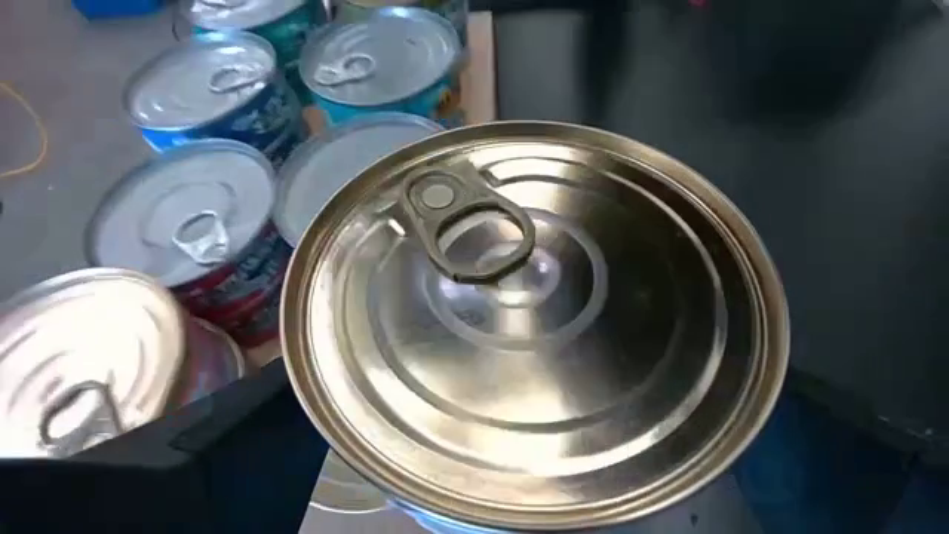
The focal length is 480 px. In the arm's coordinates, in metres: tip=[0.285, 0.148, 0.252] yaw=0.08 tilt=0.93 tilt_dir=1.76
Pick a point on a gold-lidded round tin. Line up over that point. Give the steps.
Gold-lidded round tin: at (536, 361)
Spot straight below the gripper: (523, 355)
Offset right in the image ≈ 0.004 m
Offset up in the image ≈ -0.012 m
Image right, in the arm's axes = (cos(yaw), sin(yaw)) = (cos(0.08), sin(0.08)) = (0.997, 0.080)
Image up, in the arm's axes = (-sin(yaw), cos(yaw)) = (-0.080, 0.997)
Move = offset right × image right + offset up × image up = 0.004 × (0.997, 0.080) + (-0.012) × (-0.080, 0.997) = (0.005, -0.012) m
Goal = tip + move = (0.285, 0.148) + (0.005, -0.012) = (0.290, 0.136) m
Distance to move = √(0.005² + (-0.012)²) = 0.013 m
Lined up to begin with (within 0.02 m)? 0.013 < 0.02, so yes
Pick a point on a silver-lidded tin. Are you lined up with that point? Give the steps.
Silver-lidded tin: at (337, 155)
Spot straight below the gripper: (523, 355)
Offset right in the image ≈ -0.079 m
Offset up in the image ≈ 0.117 m
Image right, in the arm's axes = (cos(yaw), sin(yaw)) = (cos(0.08), sin(0.08)) = (0.997, 0.080)
Image up, in the arm's axes = (-sin(yaw), cos(yaw)) = (-0.080, 0.997)
Move = offset right × image right + offset up × image up = -0.079 × (0.997, 0.080) + 0.117 × (-0.080, 0.997) = (-0.088, 0.110) m
Goal = tip + move = (0.285, 0.148) + (-0.088, 0.110) = (0.197, 0.258) m
Distance to move = √((-0.088)² + 0.110²) = 0.141 m
Lined up (within 0.02 m)? 0.141 ≥ 0.02, so no
